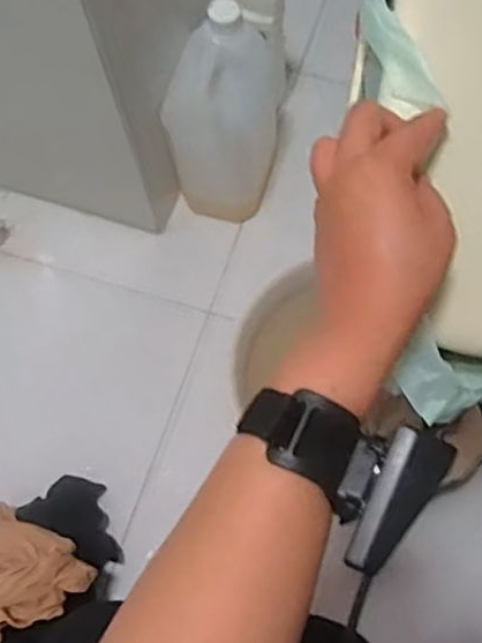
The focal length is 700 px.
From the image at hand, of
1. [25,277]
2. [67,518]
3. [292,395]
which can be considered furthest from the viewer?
[25,277]

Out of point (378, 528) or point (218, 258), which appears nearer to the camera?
point (378, 528)

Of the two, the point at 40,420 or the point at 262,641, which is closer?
the point at 262,641

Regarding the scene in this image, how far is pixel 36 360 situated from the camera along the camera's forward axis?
37.05 inches

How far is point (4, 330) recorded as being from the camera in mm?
957

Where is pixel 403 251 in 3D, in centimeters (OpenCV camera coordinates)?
(7.3, -3.1, 31.6)

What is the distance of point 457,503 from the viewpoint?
2.651ft

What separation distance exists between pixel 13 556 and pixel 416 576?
452 mm

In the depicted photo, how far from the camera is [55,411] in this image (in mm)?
910

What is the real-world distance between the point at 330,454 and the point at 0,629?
53.7 centimetres

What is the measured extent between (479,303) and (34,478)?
637mm

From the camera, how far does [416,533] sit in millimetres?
803

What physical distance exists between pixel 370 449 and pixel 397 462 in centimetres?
1.4

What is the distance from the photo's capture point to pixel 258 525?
27.5cm

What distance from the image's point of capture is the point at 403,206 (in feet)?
1.054

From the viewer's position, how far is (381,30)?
39.3 centimetres

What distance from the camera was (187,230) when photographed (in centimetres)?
100.2

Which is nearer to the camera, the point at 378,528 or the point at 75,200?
the point at 378,528

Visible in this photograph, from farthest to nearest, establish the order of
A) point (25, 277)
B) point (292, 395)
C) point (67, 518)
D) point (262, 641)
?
point (25, 277)
point (67, 518)
point (292, 395)
point (262, 641)

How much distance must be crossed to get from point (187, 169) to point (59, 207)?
213 millimetres

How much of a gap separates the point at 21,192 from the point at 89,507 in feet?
1.514

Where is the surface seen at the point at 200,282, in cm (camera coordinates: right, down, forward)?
(-5.3, -4.9, 96.6)

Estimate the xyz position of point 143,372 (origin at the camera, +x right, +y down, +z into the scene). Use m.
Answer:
(-0.125, 0.069, 0.930)
